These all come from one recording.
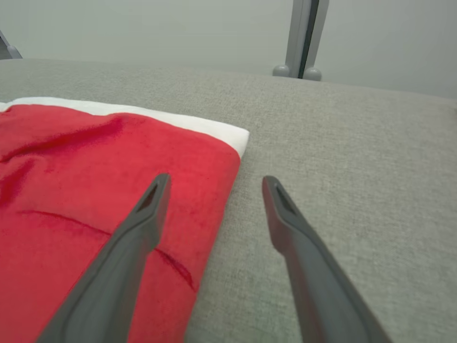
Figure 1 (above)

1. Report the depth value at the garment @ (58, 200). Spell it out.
Four inches.
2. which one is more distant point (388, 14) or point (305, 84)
Point (388, 14).
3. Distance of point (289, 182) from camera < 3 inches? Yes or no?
No.
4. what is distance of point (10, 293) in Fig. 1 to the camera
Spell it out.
Four inches.
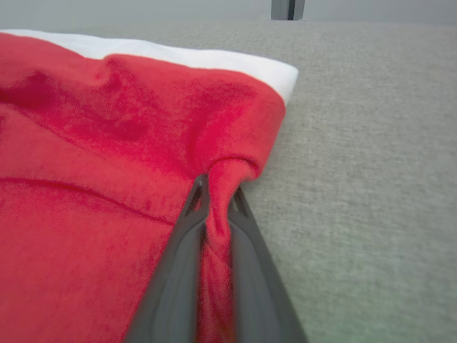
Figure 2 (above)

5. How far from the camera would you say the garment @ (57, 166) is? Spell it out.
Four inches.
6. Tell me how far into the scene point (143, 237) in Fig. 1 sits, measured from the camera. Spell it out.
Three inches.
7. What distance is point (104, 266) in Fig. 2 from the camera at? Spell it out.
Three inches.
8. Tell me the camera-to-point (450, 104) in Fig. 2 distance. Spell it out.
Five inches.
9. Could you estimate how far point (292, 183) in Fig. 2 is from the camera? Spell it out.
Four inches.
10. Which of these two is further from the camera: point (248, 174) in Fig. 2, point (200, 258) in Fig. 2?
Point (248, 174) in Fig. 2.
